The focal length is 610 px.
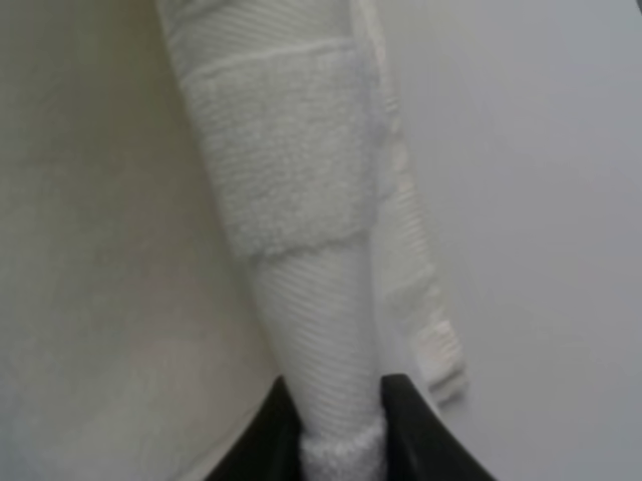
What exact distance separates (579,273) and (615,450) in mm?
81

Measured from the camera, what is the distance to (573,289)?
25.7cm

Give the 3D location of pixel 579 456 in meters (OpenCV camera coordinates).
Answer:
(0.107, 0.090, 0.259)

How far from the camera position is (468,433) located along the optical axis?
230 mm

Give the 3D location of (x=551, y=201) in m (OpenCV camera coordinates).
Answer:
(0.092, -0.017, 0.248)

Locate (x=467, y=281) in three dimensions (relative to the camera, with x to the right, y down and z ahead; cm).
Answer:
(5.4, 1.4, 22.9)

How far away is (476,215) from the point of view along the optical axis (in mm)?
231

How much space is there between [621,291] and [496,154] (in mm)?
91

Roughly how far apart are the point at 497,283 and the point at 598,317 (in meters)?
0.061

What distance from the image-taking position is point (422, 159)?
21.9 cm

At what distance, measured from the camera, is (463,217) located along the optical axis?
0.747 feet

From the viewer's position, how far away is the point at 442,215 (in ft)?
0.730

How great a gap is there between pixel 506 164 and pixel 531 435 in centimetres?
10.8

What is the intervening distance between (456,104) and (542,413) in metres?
0.129

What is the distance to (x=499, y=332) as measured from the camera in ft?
0.778

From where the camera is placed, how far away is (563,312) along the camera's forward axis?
0.837 feet

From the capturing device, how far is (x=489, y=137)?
0.231 m
